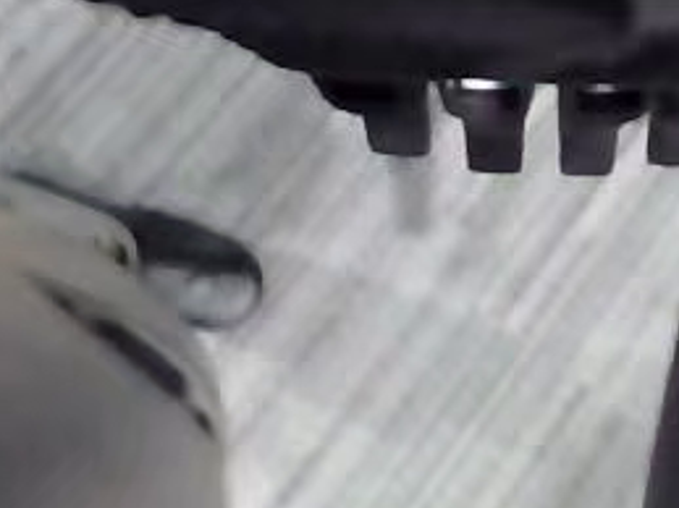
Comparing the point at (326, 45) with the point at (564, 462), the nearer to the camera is the point at (326, 45).
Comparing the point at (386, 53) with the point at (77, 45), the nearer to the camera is the point at (386, 53).
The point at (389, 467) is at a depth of 0.604 m.
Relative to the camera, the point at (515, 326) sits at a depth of 0.586 m.
